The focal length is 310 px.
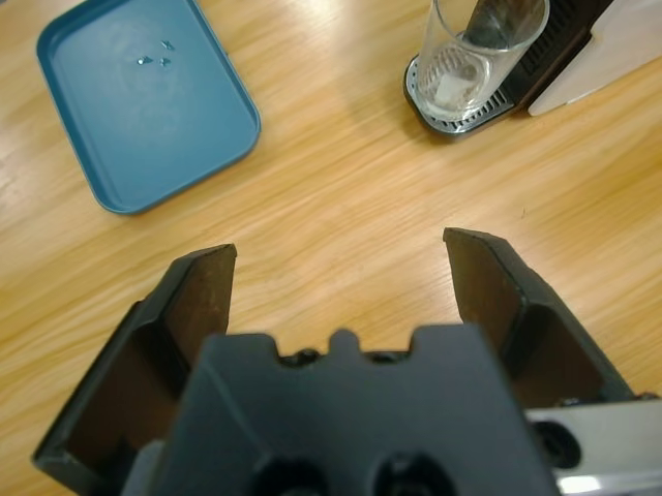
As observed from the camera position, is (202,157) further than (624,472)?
Yes

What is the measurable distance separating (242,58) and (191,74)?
5.2cm

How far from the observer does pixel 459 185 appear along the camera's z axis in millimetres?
283

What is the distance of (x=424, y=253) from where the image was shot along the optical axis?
0.914ft

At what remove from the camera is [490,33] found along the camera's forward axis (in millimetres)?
241

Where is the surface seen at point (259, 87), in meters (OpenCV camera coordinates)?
(-0.077, -0.176, 0.300)

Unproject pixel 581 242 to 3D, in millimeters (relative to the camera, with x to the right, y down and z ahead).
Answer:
(219, -23, 274)

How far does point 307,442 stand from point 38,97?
451mm

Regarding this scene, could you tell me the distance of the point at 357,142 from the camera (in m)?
0.291

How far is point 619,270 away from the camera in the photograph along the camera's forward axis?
271 mm

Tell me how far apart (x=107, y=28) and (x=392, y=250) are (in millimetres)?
373

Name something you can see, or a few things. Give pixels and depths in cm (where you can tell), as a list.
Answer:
- tray (146, 103): 29.9 cm
- glass (482, 51)

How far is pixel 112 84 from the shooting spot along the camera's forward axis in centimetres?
30.2

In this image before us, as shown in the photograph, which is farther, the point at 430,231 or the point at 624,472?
the point at 430,231

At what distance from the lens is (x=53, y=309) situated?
285mm

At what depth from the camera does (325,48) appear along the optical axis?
301mm

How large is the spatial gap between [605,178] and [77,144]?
499 millimetres

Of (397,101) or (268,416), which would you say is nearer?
(268,416)
